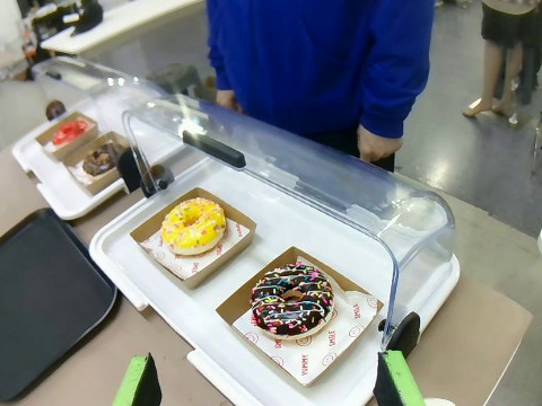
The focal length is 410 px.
How far does the spot at (438, 310) lie from the point of view of this shot? Tell me briefly. I'd say 43.8 centimetres.
How do the spot at (427, 98) and the spot at (68, 367) compare, which is closer to the camera? Tell me briefly. The spot at (68, 367) is closer.
Distance of the spot at (488, 256) from the lens? Tell me briefly. 144.9 centimetres, roughly.
